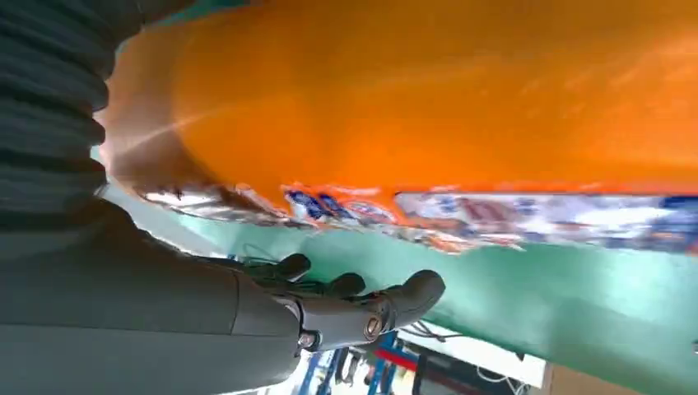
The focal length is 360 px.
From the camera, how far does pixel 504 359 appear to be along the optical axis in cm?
68.2

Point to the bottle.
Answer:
[429, 99]

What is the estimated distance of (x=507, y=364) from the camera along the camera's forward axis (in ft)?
2.244
